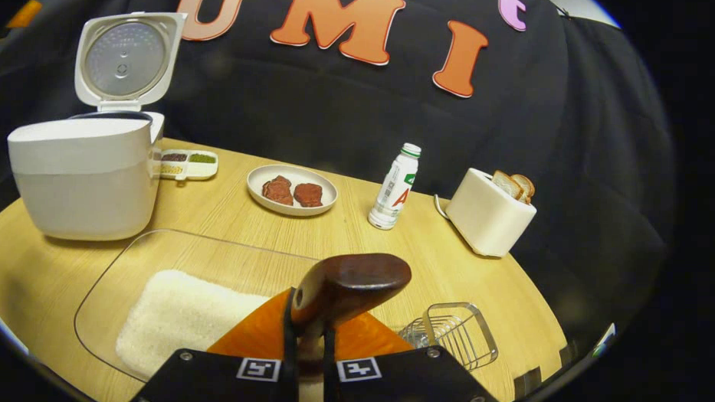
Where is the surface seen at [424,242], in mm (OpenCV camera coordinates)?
(148, 102, 517)

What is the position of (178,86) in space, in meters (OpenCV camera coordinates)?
(-0.565, -0.427, 0.556)

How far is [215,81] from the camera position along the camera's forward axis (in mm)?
581

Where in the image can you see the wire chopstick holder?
(454, 333)

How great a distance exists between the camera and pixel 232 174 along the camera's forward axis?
0.554 m

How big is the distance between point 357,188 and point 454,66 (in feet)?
1.823

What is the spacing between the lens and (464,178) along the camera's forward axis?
25.16 inches

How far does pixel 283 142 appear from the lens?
2.411ft

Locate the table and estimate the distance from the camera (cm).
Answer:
[244, 226], 39.1 cm

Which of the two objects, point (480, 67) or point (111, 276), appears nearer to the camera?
point (111, 276)

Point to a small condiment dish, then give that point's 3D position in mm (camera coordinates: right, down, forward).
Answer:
(188, 164), at (-412, -99, 492)

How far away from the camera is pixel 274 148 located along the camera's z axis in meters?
0.742

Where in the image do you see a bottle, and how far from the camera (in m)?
(395, 187), 0.486 m

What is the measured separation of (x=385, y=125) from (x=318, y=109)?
0.712 ft

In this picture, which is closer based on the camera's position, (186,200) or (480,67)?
(186,200)

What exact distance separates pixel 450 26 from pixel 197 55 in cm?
83.3

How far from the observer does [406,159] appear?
0.470 meters

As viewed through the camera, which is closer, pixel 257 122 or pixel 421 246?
pixel 421 246

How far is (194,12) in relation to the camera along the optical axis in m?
0.414

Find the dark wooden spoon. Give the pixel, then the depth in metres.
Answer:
[351,279], 0.072 metres

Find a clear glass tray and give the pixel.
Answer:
(121, 272)

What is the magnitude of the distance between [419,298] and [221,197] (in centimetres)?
43.3

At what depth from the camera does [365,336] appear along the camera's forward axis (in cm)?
9.7
